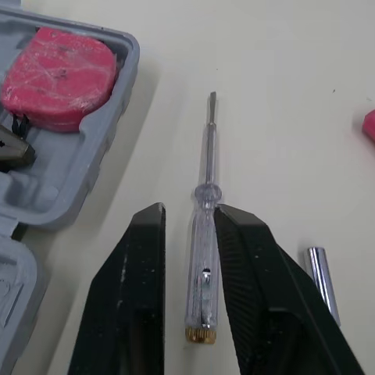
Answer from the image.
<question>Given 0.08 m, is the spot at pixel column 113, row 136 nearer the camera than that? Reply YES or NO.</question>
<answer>NO</answer>
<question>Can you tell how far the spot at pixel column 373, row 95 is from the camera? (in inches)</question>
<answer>roughly 7.8 in</answer>
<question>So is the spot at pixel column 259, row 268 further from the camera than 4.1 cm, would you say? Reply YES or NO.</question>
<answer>YES</answer>
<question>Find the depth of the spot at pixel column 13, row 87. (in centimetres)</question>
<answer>roughly 15.8 cm</answer>
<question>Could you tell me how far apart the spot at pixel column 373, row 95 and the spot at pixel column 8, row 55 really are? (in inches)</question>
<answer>roughly 8.9 in</answer>
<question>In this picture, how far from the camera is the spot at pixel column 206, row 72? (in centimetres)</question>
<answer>roughly 19.3 cm</answer>
